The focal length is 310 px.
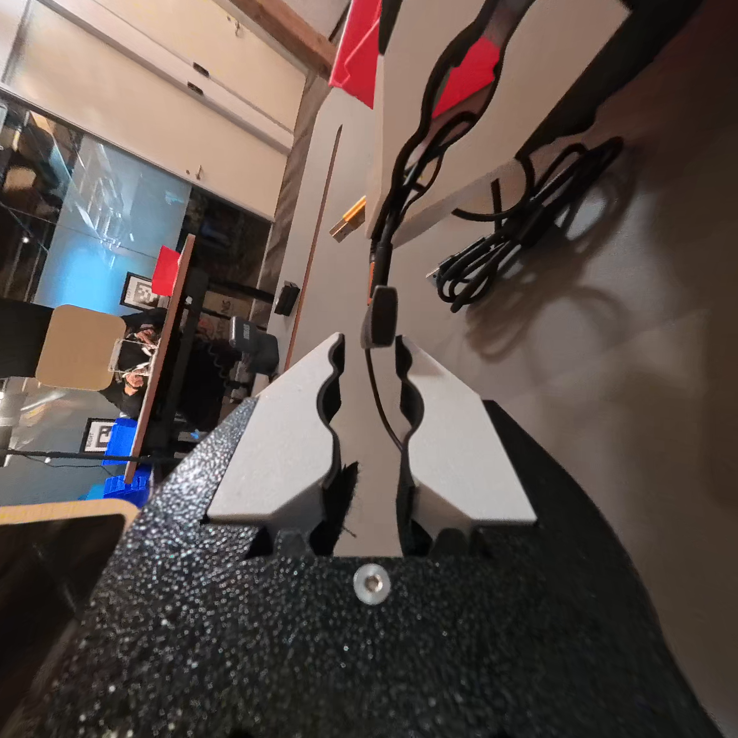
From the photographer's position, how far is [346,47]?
307 mm

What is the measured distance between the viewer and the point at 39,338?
1.217 metres

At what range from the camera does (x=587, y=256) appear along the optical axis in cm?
17.8

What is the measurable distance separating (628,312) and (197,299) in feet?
5.784

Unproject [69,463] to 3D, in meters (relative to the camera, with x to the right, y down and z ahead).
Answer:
(-2.803, 0.886, 2.897)

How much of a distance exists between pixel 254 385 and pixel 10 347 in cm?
119.3

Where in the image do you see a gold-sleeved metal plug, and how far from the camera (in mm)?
(347, 221), 191 mm

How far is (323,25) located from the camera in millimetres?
3445

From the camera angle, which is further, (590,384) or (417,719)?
(590,384)

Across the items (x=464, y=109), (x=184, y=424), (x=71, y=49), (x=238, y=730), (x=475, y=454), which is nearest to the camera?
(x=238, y=730)

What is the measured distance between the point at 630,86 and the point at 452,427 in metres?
0.239

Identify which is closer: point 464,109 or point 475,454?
point 475,454

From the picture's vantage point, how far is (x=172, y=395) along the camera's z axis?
4.998ft

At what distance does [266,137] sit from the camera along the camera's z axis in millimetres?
3846

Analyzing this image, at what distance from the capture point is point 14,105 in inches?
105.99

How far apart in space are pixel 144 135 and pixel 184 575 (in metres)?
4.597

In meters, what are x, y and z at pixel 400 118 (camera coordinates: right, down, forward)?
(0.012, -0.094, 0.117)

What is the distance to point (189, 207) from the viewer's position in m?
3.482

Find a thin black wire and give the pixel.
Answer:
(378, 399)
